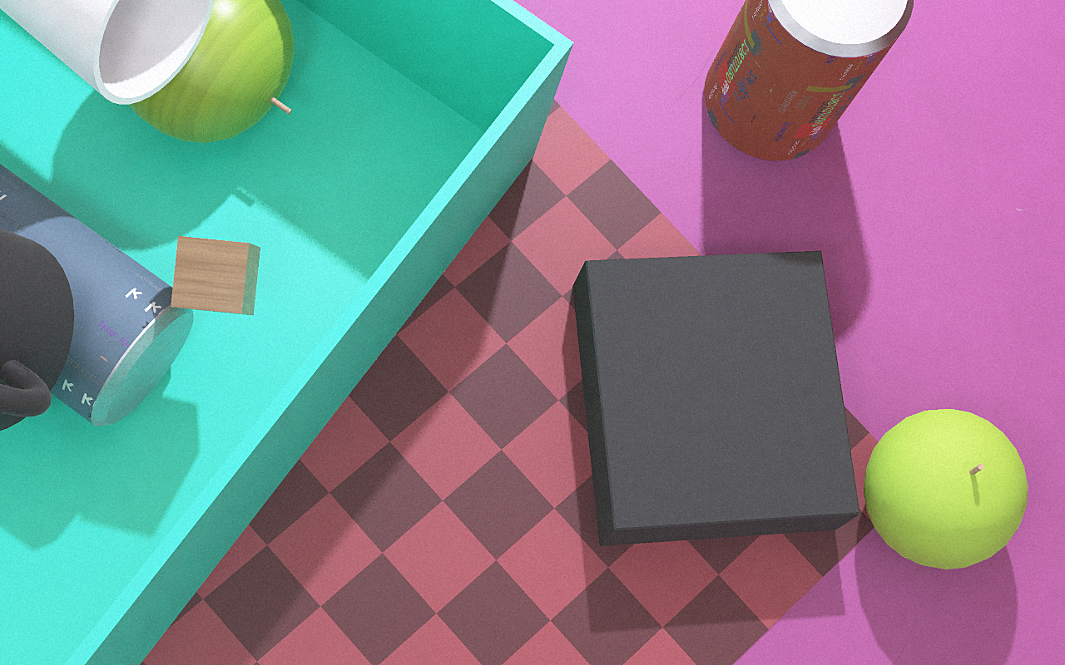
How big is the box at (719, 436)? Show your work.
Real size ~ 12.6 cm
Edges: (701, 256), (730, 536)
Size in pixels = sqrt((730 - 701)**2 + (536 - 256)**2) = 281 px
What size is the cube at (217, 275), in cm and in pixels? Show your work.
Real size ~ 3.3 cm
Edges: (175, 271), (256, 279)
Size in pixels = sqrt((256 - 175)**2 + (279 - 271)**2) = 81 px
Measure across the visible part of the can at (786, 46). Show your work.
Real size ~ 6.5 cm
Edges: (739, 12), (855, 97)
Size in pixels = sqrt((855 - 739)**2 + (97 - 12)**2) = 144 px
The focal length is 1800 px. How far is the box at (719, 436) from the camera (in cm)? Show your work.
Distance from the camera = focal length * real size / size in pixels = 1800 * 12.6 / 281 = 80.7 cm
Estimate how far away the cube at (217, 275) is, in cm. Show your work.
Distance from the camera = focal length * real size / size in pixels = 1800 * 3.3 / 81 = 73.3 cm
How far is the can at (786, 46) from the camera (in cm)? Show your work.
Distance from the camera = focal length * real size / size in pixels = 1800 * 6.5 / 144 = 81.2 cm
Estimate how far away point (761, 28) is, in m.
0.777
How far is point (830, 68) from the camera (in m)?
0.770
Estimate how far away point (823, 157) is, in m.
0.876
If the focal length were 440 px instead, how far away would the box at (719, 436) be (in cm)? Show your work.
Distance from the camera = focal length * real size / size in pixels = 440 * 12.6 / 281 = 19.7 cm
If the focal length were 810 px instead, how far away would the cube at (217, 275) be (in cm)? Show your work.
Distance from the camera = focal length * real size / size in pixels = 810 * 3.3 / 81 = 33.0 cm
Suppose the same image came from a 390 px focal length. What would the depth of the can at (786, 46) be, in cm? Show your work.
Distance from the camera = focal length * real size / size in pixels = 390 * 6.5 / 144 = 17.6 cm
